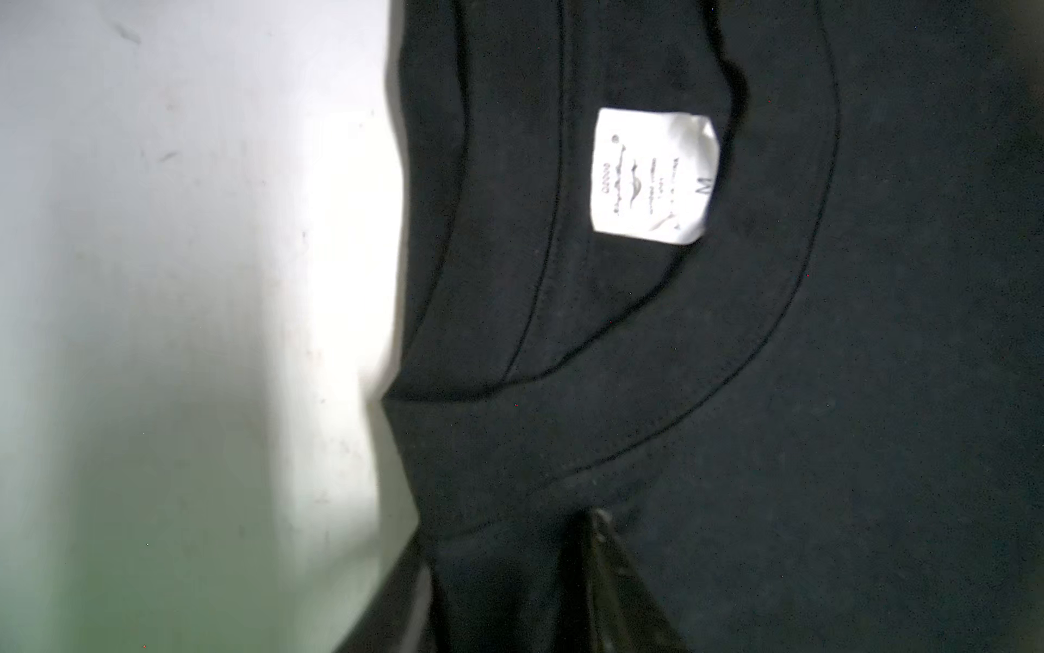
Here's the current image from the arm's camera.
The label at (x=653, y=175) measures 3.0 cm across.
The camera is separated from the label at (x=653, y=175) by 8.9 cm.
